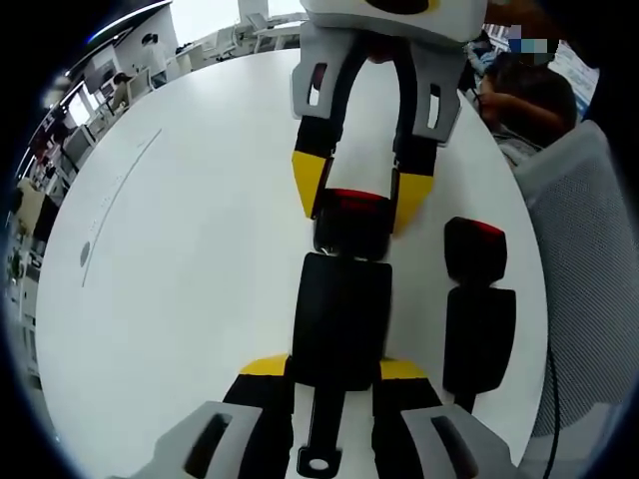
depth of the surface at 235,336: 130 mm
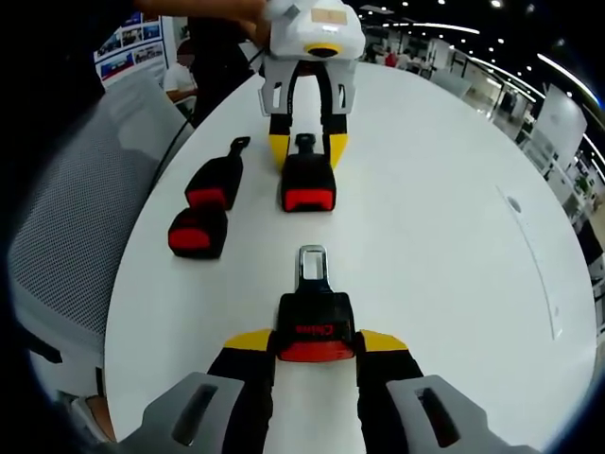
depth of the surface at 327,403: 105 mm
